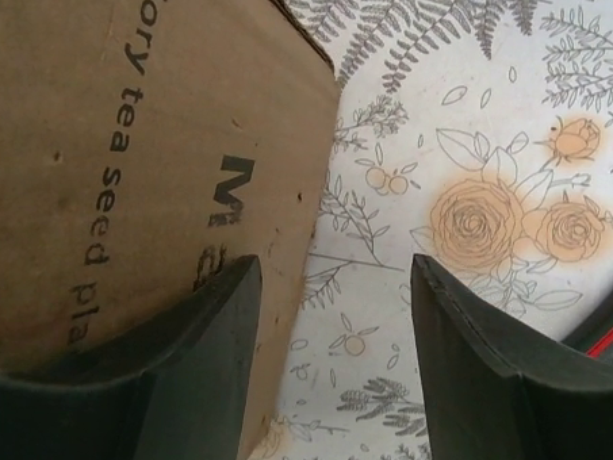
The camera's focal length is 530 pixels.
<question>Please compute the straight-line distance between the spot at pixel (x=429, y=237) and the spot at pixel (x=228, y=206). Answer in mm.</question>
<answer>118</answer>
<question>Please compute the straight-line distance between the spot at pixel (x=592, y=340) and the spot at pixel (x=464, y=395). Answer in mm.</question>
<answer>160</answer>
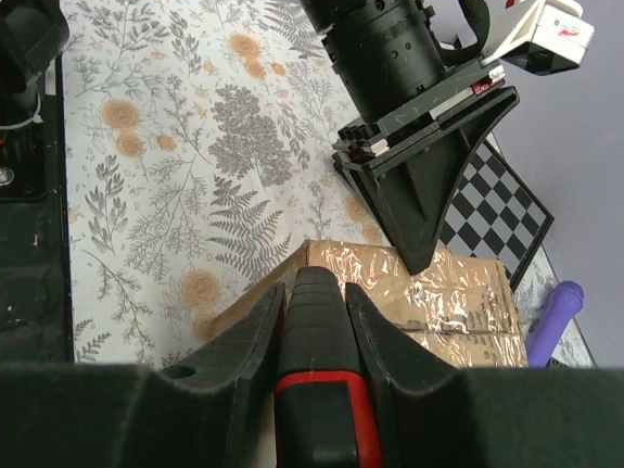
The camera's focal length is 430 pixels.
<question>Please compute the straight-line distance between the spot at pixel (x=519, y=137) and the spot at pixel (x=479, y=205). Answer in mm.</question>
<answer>229</answer>
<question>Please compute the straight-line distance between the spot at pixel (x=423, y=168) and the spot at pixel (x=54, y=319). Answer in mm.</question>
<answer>330</answer>
